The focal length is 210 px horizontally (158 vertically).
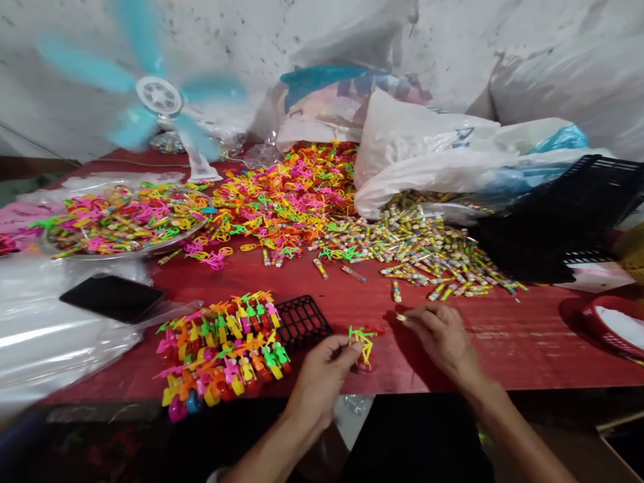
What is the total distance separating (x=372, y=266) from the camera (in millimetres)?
487

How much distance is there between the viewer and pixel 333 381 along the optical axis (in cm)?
24.2

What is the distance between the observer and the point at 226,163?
80.6 centimetres

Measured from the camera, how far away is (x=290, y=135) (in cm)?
61.6

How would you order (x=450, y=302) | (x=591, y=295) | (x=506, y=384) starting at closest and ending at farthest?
(x=506, y=384), (x=450, y=302), (x=591, y=295)

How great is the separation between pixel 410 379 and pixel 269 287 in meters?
0.30

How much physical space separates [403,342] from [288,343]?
200mm

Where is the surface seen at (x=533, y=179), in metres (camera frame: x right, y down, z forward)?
(0.441, -0.173, 0.457)

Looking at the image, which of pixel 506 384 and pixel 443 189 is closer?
pixel 506 384

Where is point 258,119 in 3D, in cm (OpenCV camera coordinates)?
(-27.6, -70.5, 92.7)

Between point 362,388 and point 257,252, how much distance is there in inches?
14.85

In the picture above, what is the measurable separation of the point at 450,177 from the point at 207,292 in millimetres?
561

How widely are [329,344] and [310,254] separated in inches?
10.09

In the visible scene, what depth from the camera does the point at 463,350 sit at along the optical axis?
11.49 inches

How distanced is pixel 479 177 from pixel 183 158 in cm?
94.6

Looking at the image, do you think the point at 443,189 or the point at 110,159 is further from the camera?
the point at 110,159

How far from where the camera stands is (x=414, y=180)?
1.435 feet

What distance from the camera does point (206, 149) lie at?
697 mm

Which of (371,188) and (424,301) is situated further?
(371,188)

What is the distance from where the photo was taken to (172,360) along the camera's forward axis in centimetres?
27.0

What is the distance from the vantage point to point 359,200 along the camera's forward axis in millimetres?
521

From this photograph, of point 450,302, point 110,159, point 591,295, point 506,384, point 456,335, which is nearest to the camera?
point 456,335

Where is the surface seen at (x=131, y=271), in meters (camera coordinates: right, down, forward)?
(-0.382, 0.081, 0.417)
